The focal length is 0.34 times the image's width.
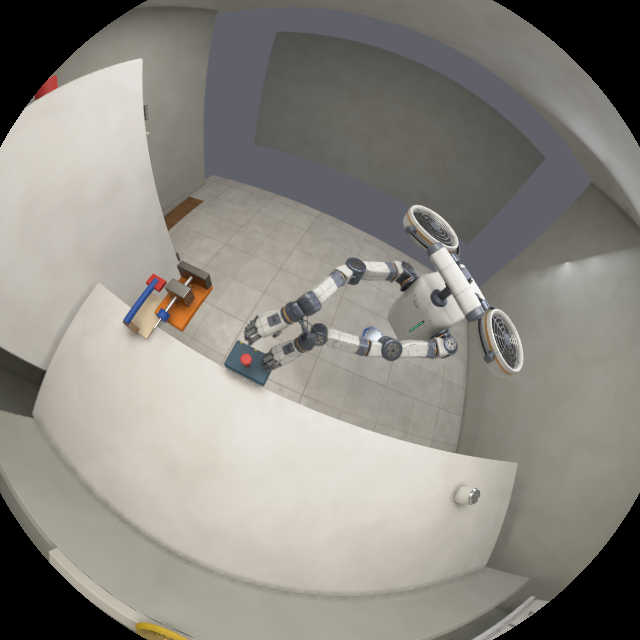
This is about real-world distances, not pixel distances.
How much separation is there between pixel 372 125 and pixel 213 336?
4.11 meters

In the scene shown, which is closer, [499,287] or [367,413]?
[367,413]

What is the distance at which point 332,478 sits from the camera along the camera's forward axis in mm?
729

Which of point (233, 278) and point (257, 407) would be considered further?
point (233, 278)

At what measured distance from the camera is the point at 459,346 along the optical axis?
2.46m

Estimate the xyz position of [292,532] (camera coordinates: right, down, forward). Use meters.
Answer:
(-0.110, 0.851, 0.579)

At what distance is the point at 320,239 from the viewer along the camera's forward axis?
259.0 centimetres

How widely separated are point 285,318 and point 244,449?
537 mm

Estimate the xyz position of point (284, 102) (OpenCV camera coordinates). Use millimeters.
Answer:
(-673, -4124, 2651)

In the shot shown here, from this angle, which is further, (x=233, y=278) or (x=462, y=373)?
(x=462, y=373)

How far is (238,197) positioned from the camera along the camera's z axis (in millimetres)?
2615

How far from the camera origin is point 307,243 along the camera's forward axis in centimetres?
250.2

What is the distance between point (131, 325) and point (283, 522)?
1.02 m

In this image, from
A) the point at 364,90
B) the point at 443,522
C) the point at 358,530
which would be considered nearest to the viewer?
the point at 358,530

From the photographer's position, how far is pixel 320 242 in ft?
8.42

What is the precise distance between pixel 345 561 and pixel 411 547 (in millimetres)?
362

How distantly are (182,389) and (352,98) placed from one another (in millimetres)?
4507

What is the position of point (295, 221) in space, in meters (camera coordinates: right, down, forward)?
(-0.318, -1.277, 2.635)

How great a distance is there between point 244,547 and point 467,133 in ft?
16.81

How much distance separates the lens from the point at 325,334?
0.70m

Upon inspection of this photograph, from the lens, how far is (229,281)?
2016mm

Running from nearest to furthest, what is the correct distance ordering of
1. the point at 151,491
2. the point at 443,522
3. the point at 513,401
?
the point at 151,491 → the point at 443,522 → the point at 513,401

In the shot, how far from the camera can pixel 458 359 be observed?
2.36 metres
